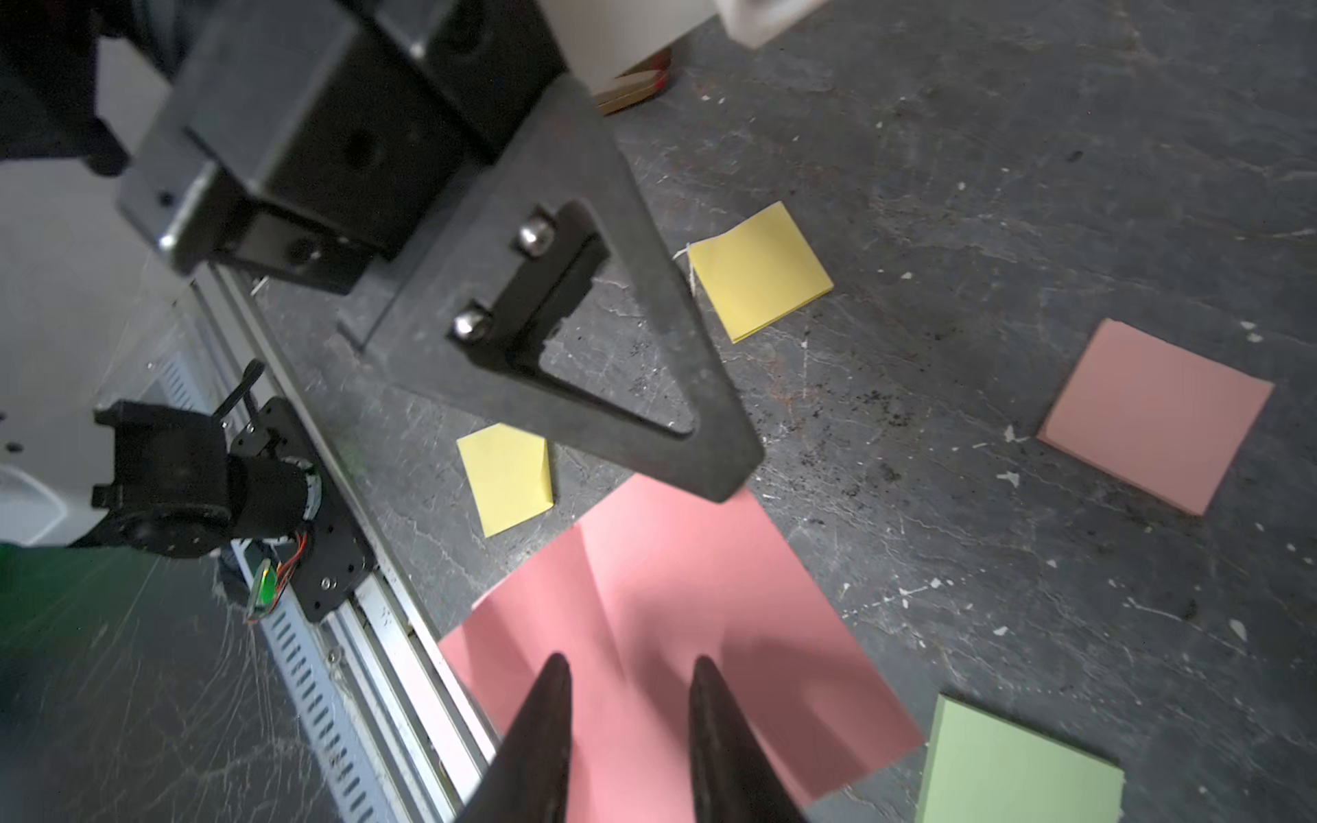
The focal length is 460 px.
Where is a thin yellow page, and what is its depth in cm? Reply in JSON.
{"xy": [756, 267], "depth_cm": 33.9}
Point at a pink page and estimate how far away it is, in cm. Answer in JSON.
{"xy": [674, 578], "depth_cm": 10.5}
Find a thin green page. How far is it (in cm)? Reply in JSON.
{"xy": [999, 776], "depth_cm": 23.9}
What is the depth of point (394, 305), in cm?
9.1
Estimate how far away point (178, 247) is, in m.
0.069
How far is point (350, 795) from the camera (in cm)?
33.9
